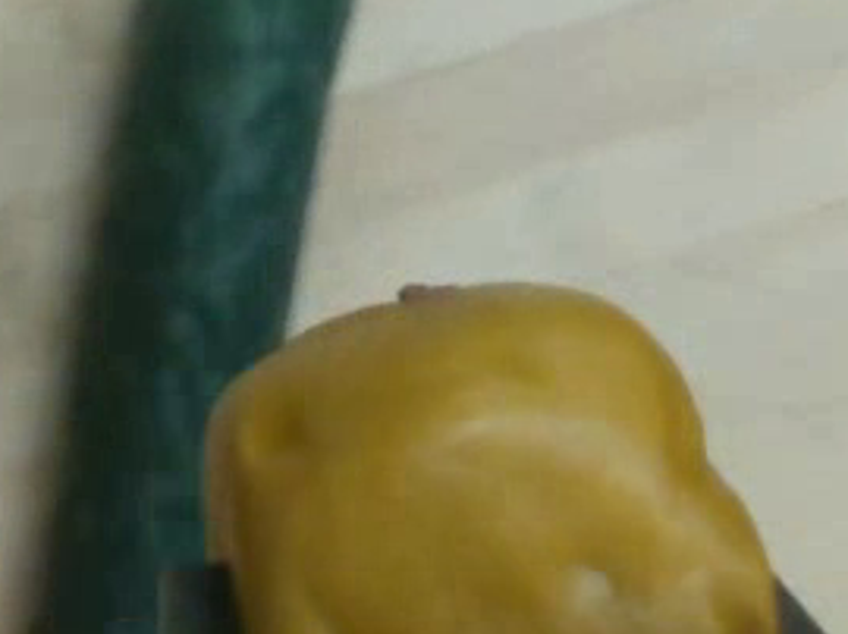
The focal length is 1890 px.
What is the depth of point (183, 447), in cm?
30.9
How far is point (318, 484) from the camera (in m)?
0.15
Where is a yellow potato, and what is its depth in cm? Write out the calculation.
Position in the image: (500, 604)
Edges: (243, 621), (777, 621)
Size in pixels = 777 − 243 = 534 px
True size ≈ 4.2 cm
Depth = focal length × true size / size in pixels = 1890 × 4.2 / 534 = 14.9 cm
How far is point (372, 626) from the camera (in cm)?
14.7
